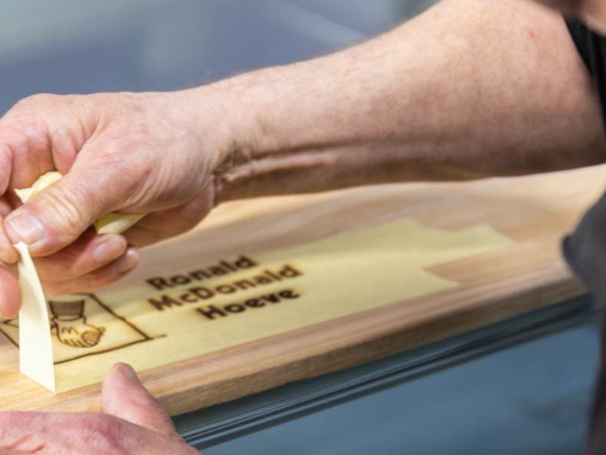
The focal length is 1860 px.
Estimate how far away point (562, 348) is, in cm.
78.6
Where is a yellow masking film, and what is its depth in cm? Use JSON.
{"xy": [248, 295], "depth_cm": 75.7}
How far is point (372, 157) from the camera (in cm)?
78.4
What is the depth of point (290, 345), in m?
0.71
